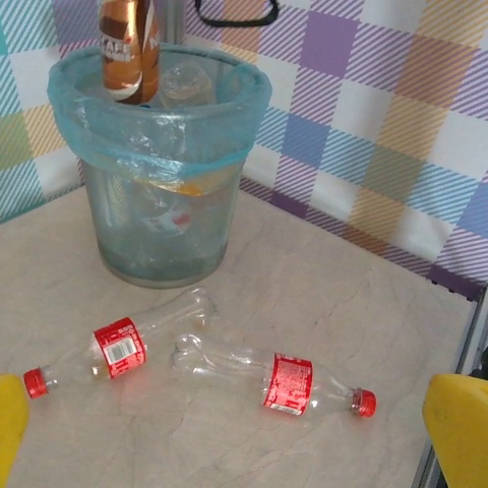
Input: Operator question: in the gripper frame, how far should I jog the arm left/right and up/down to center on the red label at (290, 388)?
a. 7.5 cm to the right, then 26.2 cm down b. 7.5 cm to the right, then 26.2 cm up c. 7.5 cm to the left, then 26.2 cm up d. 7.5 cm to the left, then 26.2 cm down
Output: a. 7.5 cm to the right, then 26.2 cm down
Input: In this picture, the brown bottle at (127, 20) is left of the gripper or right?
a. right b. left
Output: b. left
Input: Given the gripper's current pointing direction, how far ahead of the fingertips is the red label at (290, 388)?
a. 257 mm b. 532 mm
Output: a. 257 mm
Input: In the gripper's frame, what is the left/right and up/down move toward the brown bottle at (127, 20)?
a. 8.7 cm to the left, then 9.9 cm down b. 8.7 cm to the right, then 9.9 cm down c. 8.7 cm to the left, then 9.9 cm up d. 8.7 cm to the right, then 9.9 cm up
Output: c. 8.7 cm to the left, then 9.9 cm up
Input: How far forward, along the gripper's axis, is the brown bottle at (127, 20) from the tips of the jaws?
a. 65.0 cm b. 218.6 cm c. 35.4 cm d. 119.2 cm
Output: c. 35.4 cm
